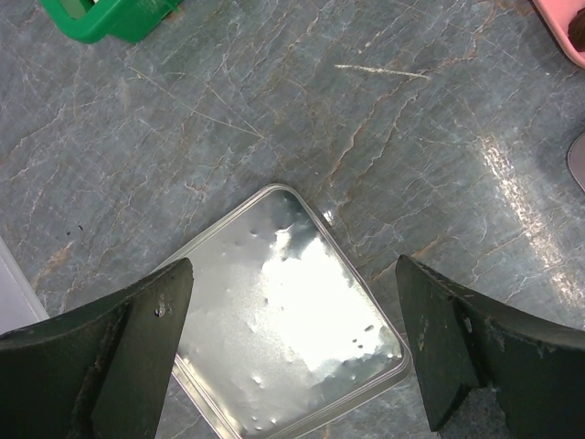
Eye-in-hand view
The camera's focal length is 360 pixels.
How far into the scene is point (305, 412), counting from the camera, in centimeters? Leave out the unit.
30.7

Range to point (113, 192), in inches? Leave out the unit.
12.3

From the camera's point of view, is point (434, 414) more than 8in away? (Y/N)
N.

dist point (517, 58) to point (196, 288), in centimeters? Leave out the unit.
29.8

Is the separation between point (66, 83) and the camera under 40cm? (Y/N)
Y.

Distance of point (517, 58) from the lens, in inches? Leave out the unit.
9.4

